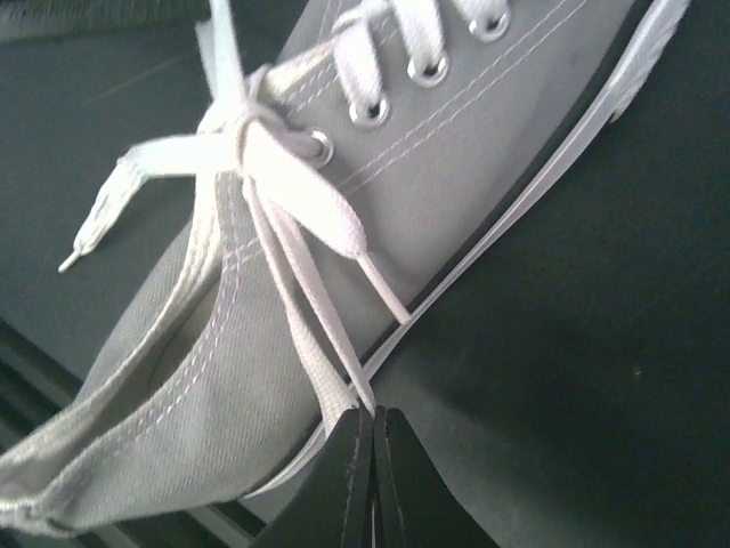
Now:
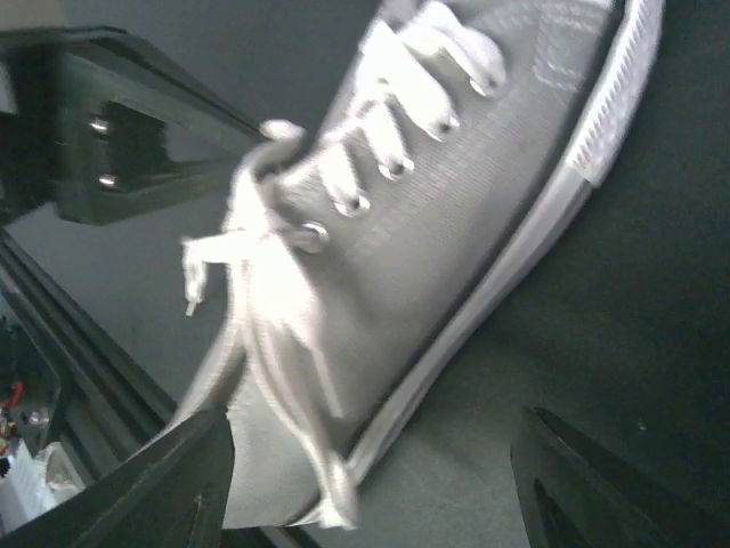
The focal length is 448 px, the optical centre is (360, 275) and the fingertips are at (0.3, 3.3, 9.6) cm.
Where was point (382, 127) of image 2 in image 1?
[418, 13]
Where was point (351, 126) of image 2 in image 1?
[377, 5]
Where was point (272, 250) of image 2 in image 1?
[272, 154]
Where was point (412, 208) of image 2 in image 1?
[440, 119]
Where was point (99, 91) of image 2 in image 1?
out of view
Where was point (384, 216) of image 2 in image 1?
[406, 128]
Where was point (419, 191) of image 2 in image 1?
[450, 99]
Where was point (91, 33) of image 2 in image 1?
out of view
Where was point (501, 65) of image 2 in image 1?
out of view
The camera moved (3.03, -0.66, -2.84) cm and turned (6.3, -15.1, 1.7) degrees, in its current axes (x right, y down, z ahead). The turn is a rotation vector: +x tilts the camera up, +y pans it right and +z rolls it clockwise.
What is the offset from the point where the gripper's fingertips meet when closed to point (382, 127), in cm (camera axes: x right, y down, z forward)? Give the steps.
Same point in image 1: (418, 13)
Lens distortion: small
Corrected for the turn = (418, 13) rotated by (-6.3, 15.1, -1.7) degrees = (531, 57)
Disparity in x = 531 - 382 = 149 px
Pixels from centre = 531 - 360 = 171 px
Depth = (focal length · move right - pixels from centre · move ahead) / disparity = (448 · 3.03 - 171 · (-2.84)) / 149 = (1357.44 - (-485.64)) / 149 = 1843.08 / 149 = 12.4 cm
Right of the camera = (x - centre x) · depth / focal length = (382 - 360) · 12.4 / 448 = 0.6 cm
Down from the camera = (y - centre y) · depth / focal length = (127 - 275) · 12.4 / 448 = -4.1 cm
From the fingertips = (right, down, depth) - fingertips = (0.6, -4.1, 12.4) - (0.3, 3.3, 9.6) = (0.3, -7.4, 2.8) cm
Would the fingertips close on that exact spot? no
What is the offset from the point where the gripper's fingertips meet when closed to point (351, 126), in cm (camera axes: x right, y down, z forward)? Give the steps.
Same point in image 1: (377, 5)
Lens distortion: small
Corrected for the turn = (377, 5) rotated by (-6.3, 15.1, -1.7) degrees = (487, 57)
Disparity in x = 487 - 351 = 136 px
Pixels from centre = 487 - 360 = 127 px
Depth = (focal length · move right - pixels from centre · move ahead) / disparity = (448 · 3.03 - 127 · (-2.84)) / 136 = (1357.44 - (-360.68)) / 136 = 1718.12 / 136 = 12.6 cm
Right of the camera = (x - centre x) · depth / focal length = (351 - 360) · 12.6 / 448 = -0.3 cm
Down from the camera = (y - centre y) · depth / focal length = (126 - 275) · 12.6 / 448 = -4.2 cm
From the fingertips = (right, down, depth) - fingertips = (-0.3, -4.2, 12.6) - (0.3, 3.3, 9.6) = (-0.6, -7.5, 3.0) cm
Would the fingertips close on that exact spot? no
